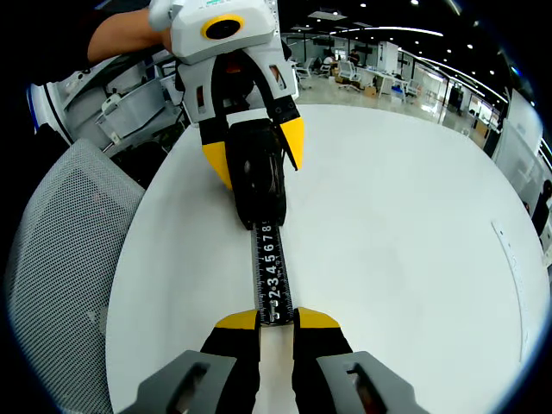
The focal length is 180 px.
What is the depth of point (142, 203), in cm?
21.5
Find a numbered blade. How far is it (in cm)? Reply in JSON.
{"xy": [274, 305], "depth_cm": 11.7}
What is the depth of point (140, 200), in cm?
24.2
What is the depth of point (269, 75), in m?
0.116
